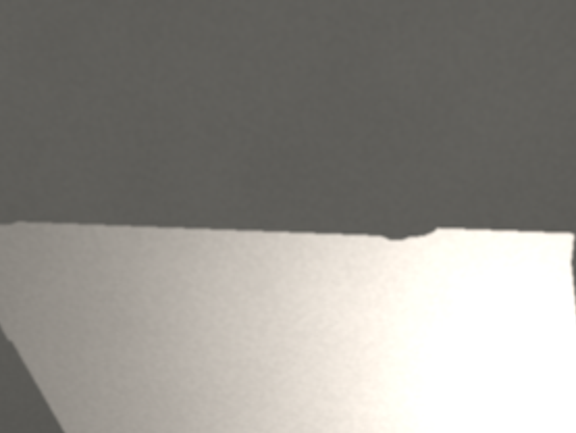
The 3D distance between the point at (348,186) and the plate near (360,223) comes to 0.004 meters.
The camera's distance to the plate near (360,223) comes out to 0.106 meters.
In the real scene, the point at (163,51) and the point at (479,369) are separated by 0.048 meters, point to point.
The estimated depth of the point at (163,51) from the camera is 0.101 meters.
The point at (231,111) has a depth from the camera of 0.103 meters.
